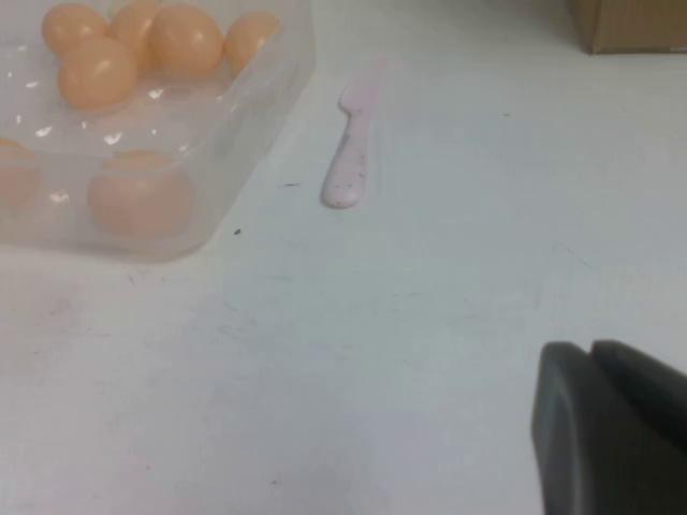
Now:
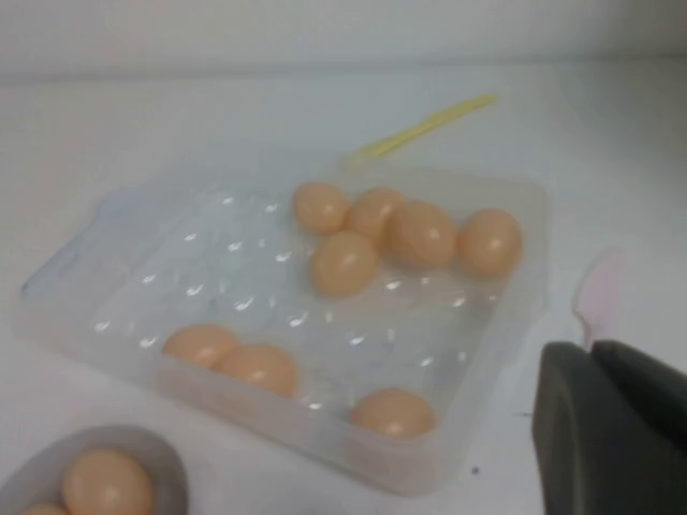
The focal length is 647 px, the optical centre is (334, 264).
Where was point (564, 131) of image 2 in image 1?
out of view
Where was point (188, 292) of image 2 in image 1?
out of view
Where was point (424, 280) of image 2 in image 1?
[192, 91]
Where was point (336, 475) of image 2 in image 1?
[88, 254]
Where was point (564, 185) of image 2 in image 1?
[333, 19]
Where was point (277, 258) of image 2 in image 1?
[27, 85]
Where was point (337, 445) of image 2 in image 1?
[81, 204]
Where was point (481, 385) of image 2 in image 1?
[243, 151]
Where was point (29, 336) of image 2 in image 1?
out of view
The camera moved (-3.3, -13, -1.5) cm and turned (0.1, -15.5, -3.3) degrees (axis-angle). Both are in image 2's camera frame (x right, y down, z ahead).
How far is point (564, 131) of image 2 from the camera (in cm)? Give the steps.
In image 1: out of view, so can't triangulate
Estimated depth ≈ 58.5 cm
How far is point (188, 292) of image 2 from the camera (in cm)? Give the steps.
In image 1: out of view, so can't triangulate
Estimated depth ≈ 51.6 cm
